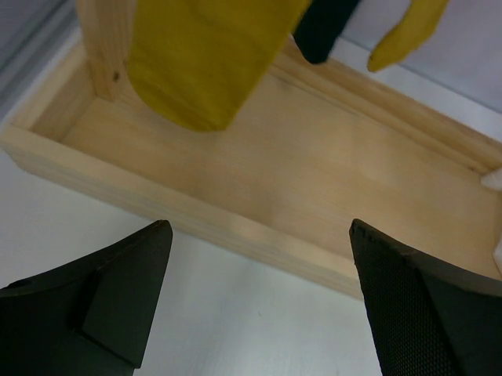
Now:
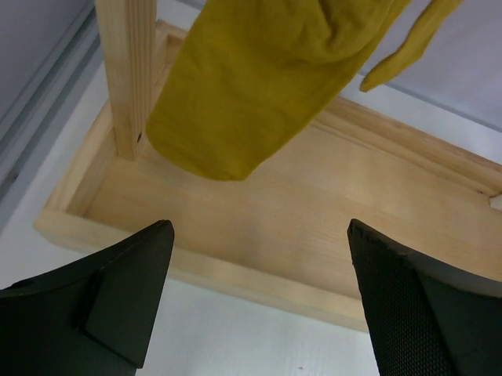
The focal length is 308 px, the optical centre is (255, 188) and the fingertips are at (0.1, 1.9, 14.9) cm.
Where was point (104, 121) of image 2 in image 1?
[78, 52]
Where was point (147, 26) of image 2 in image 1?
out of view
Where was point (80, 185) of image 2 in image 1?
[49, 108]
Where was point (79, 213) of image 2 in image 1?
[50, 137]
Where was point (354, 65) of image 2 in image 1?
out of view
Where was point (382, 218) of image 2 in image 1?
[363, 183]
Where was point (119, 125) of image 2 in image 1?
[92, 56]
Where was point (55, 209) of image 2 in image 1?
[20, 126]
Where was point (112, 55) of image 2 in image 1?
out of view
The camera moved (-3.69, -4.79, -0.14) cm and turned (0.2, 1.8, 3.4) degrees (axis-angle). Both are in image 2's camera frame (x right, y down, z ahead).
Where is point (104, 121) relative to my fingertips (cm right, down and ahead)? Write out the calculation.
Same point in image 1: (78, 52)
Lens distortion: small
With the camera's turn undone = (78, 52) rotated by (-0.2, -1.8, -3.4) degrees = (57, 62)
Disparity in y = 62 - 121 = -59 px
Pixels from centre = 62 - 188 = -126 px
Depth = (focal length × move down - pixels from centre × move ahead) / disparity = (308 × (-4.79) - (-126) × (-0.14)) / (-59) = (-1475.32 - 17.64) / (-59) = -1492.96 / (-59) = 25.3 cm
Right of the camera = (x - centre x) × depth / focal length = (104 - 255) × 25.3 / 308 = -12.4 cm
Down from the camera = (y - centre y) × depth / focal length = (121 - 188) × 25.3 / 308 = -5.5 cm
Offset = (right, down, depth) - fingertips = (-12.4, -5.5, 25.3) - (0.1, 1.9, 14.9) = (-12.5, -7.4, 10.4) cm
If I closed now, would that point be between the fingertips? no
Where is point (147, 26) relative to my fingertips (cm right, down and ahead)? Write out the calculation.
Same point in image 1: out of view, so can't triangulate
Depth ≈ 18.9 cm
Right of the camera ≈ -6.7 cm
Down from the camera ≈ -10.1 cm
Offset = (right, down, depth) - fingertips = (-6.7, -10.1, 18.9) - (0.1, 1.9, 14.9) = (-6.8, -12.0, 4.0) cm
If I closed now, would that point be between the fingertips? no
